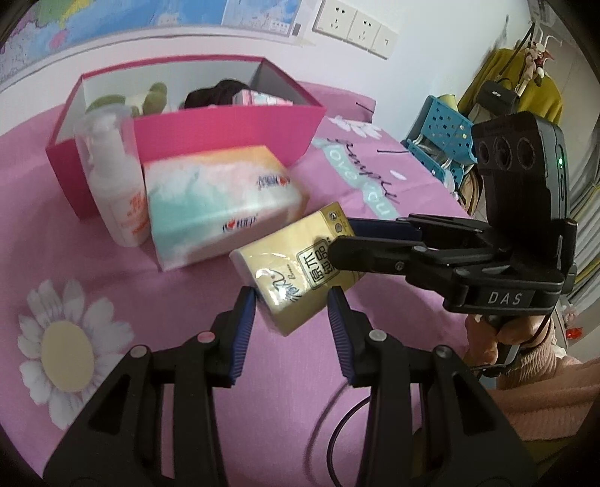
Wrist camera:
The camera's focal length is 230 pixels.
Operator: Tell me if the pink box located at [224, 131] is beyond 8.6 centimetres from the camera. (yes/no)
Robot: yes
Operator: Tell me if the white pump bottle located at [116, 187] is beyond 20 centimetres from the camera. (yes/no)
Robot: no
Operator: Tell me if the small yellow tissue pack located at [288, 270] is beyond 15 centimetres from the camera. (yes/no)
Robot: no
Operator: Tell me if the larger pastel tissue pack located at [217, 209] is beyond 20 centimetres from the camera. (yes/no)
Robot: no
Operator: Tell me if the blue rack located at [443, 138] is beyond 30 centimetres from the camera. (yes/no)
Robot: yes
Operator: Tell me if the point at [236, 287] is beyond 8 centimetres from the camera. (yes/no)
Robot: yes
